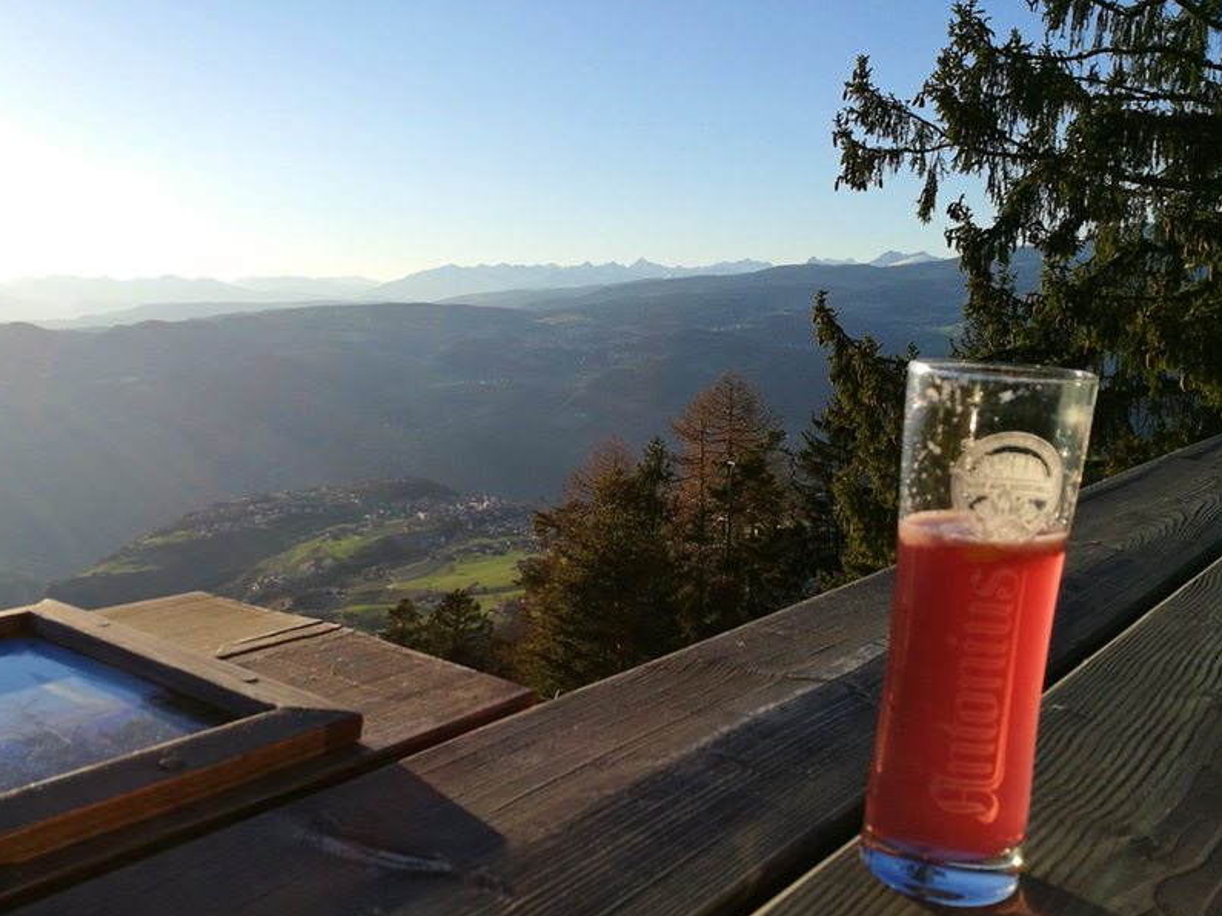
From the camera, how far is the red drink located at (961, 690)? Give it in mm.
446 mm
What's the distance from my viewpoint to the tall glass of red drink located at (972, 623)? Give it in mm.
442 mm
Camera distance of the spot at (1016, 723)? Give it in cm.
44.8 cm
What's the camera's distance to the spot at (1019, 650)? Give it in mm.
444 mm
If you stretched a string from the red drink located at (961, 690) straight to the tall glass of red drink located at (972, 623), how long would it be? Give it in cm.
2.3 cm
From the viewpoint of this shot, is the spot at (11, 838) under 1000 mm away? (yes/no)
yes
